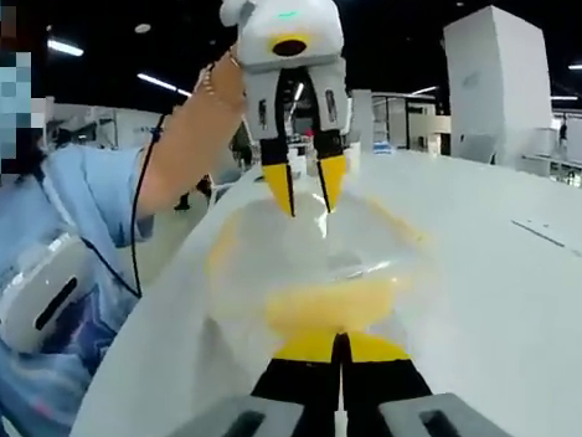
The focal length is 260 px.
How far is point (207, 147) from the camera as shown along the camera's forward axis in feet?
1.025

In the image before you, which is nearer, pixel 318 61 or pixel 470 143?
pixel 318 61

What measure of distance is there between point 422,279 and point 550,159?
8.597 feet

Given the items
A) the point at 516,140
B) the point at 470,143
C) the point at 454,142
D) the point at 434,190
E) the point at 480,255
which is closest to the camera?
the point at 480,255

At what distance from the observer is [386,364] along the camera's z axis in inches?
3.04

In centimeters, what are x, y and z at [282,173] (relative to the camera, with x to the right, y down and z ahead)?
(-0.8, -3.7, 21.3)

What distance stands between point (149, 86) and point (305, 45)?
20.090ft

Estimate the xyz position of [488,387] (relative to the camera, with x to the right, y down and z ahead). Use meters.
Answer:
(0.118, 0.110, 0.103)

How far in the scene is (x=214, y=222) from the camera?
521 mm

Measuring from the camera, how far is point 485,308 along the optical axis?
175mm

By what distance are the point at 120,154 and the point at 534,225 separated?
0.690 m

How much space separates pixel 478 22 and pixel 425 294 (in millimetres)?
3609

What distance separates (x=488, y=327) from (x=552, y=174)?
10.968ft

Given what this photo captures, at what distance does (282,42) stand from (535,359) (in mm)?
287

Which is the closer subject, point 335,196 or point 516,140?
point 335,196

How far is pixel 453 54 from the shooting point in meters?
2.551

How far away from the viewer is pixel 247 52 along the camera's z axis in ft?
0.509

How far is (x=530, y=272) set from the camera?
20.0 cm

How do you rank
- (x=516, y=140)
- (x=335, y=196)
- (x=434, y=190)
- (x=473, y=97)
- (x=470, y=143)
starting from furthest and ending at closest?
(x=473, y=97) → (x=516, y=140) → (x=470, y=143) → (x=434, y=190) → (x=335, y=196)

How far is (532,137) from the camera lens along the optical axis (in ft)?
5.576

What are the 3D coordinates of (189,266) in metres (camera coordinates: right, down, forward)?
(-0.142, 0.064, 0.339)

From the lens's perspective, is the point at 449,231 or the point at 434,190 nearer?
the point at 449,231

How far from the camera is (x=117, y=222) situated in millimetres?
332
